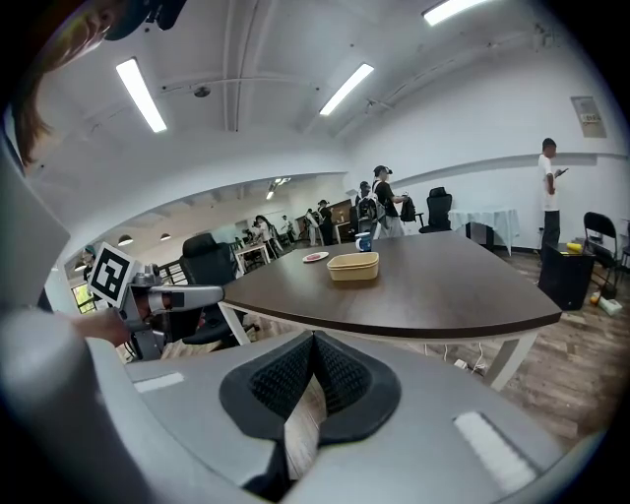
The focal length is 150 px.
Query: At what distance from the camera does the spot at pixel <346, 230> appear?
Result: 14.7 feet
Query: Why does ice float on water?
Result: Ice floats because it is less dense than liquid water.
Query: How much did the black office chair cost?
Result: Can't tell from the photo
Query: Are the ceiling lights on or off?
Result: On
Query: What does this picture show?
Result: A gripper faces a dark table holding a few small items in a large white room, with several people standing in the background.
